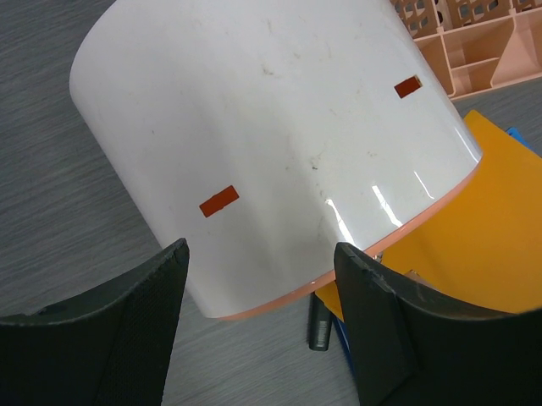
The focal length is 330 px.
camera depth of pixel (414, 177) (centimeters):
16.3
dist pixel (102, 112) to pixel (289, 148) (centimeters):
10.9
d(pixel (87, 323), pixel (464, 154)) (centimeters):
18.7
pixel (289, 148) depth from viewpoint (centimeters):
15.5
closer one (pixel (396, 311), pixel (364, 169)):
pixel (396, 311)
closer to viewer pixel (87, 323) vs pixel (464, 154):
pixel (87, 323)
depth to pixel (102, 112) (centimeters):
18.3
